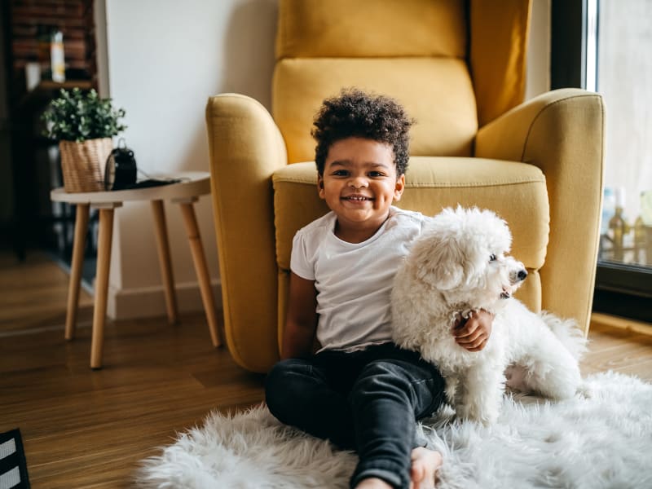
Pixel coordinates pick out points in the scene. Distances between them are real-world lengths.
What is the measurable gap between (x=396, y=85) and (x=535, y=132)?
65 centimetres

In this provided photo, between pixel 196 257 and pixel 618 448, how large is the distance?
1294 mm

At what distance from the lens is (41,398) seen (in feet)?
4.67

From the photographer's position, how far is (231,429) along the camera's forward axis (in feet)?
3.66

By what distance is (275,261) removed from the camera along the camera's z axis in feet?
4.61

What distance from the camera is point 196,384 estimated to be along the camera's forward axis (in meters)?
1.49

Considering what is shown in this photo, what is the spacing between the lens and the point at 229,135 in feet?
4.48

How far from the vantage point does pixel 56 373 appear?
63.9 inches

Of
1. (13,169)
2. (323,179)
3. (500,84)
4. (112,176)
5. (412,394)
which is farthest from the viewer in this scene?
(13,169)

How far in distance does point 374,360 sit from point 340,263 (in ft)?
0.74

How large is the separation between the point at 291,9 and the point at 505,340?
1.50 m

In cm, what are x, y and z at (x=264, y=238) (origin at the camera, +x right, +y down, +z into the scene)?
(-15, -1, 140)

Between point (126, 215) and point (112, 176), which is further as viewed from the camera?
point (126, 215)

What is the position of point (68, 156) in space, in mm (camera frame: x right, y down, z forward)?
(-794, -270, 1772)

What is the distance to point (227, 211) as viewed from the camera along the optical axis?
1384 millimetres

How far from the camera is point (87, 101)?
177 cm

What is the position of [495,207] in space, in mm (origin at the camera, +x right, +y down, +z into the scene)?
(402, -88, 1369)

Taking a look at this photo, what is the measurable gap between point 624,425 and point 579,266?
0.49 metres

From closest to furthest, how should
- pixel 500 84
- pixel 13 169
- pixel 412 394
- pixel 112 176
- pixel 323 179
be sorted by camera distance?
pixel 412 394 → pixel 323 179 → pixel 112 176 → pixel 500 84 → pixel 13 169

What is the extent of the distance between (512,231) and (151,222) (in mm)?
1430

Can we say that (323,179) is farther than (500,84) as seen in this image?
No

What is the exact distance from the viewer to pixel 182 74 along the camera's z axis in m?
2.21

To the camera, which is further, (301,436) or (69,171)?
(69,171)
